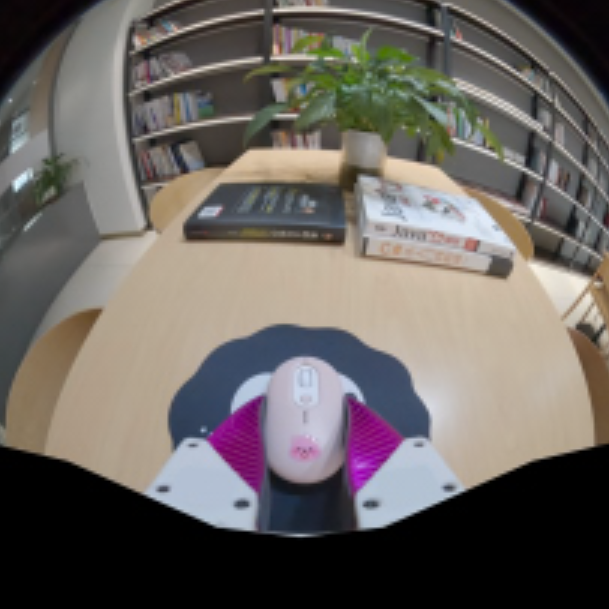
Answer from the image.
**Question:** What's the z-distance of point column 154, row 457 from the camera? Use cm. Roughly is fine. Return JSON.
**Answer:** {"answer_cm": 16}

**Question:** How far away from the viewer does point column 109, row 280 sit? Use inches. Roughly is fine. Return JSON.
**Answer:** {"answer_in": 59}

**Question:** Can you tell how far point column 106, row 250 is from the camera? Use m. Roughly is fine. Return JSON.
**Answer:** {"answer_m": 1.78}

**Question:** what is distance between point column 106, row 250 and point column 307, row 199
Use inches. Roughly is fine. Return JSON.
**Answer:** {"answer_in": 88}

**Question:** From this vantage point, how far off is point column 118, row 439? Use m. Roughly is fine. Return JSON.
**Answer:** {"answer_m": 0.16}

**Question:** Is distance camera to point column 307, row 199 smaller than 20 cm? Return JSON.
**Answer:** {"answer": false}

